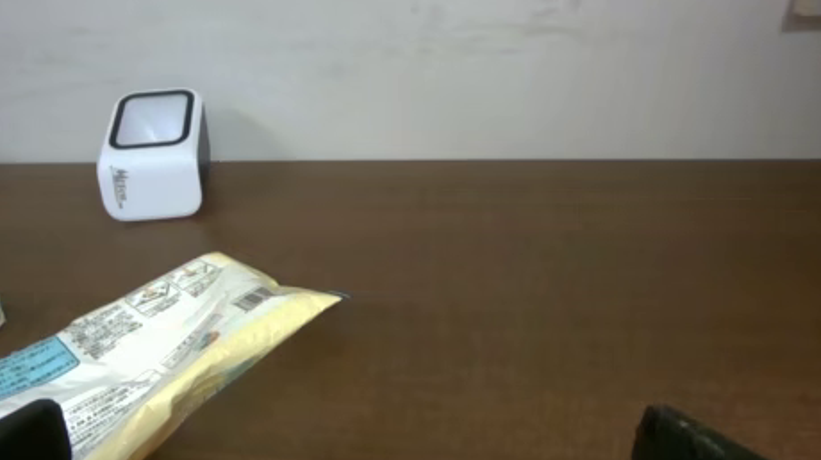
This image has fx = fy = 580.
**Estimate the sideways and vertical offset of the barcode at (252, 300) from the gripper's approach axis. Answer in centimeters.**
6.0 centimeters to the left, 12.1 centimeters down

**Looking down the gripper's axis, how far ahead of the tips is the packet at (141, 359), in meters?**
0.202 meters

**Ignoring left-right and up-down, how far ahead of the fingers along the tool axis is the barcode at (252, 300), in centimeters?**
23.1 centimeters

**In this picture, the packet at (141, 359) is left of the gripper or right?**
left

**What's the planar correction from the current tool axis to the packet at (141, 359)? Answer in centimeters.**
12.2 centimeters to the left, 14.4 centimeters down

